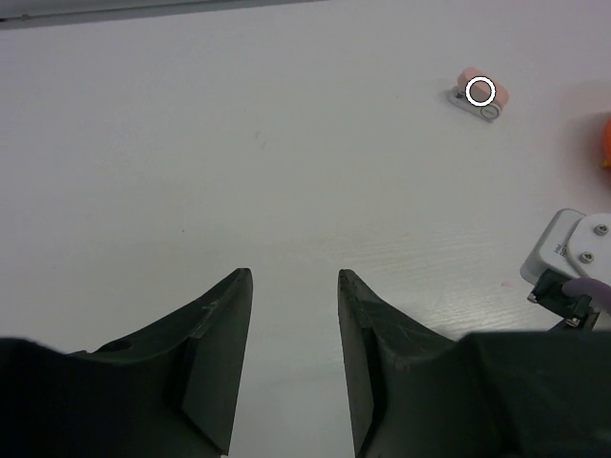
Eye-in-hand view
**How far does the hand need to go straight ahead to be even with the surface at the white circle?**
31.7 cm

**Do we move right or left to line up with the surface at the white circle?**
right

